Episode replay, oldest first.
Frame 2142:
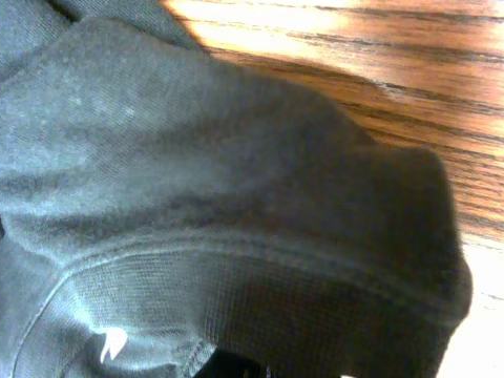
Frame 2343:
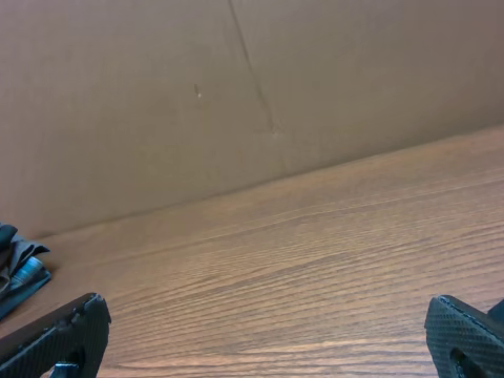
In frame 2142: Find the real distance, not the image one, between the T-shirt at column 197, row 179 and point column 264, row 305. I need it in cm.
3.6cm
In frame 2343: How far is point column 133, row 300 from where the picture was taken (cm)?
46.5cm
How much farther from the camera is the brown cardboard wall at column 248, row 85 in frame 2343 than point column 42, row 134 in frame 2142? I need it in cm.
45.6cm
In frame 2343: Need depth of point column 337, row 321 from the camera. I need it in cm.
31.4cm
